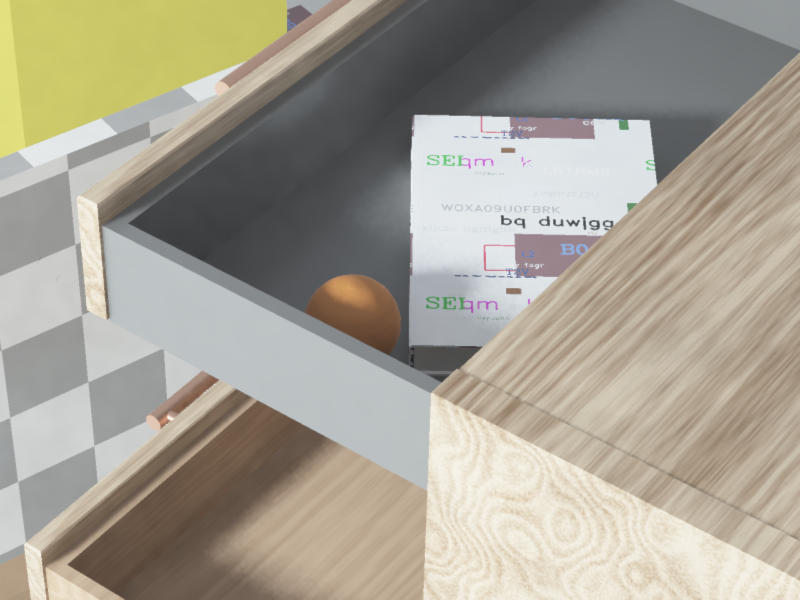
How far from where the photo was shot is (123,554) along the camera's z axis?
124.7 centimetres

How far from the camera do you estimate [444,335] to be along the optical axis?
1.00 m

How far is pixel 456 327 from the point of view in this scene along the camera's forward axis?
1.01 meters

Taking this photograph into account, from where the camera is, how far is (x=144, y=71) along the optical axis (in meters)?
2.57

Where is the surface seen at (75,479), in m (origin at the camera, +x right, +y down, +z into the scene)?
(-0.225, 0.125, 1.583)

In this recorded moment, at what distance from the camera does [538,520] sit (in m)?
0.88

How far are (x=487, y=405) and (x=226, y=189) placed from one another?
23.7 centimetres

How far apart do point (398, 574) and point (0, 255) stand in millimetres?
343

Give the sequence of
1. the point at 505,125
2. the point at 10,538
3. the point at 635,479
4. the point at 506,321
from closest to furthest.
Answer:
the point at 635,479, the point at 506,321, the point at 505,125, the point at 10,538

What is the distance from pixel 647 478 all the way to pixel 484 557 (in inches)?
3.82

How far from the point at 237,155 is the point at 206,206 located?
28mm

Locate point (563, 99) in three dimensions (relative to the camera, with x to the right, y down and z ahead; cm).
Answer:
(8.4, -10.3, 117.4)

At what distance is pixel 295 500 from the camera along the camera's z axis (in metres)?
1.31

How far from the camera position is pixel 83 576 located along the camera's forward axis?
47.10 inches

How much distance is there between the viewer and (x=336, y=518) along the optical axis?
1.30 m

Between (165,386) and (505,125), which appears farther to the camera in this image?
(165,386)

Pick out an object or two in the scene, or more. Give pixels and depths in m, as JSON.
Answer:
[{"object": "ball", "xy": [358, 310], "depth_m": 0.985}]

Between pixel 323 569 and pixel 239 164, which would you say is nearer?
pixel 239 164
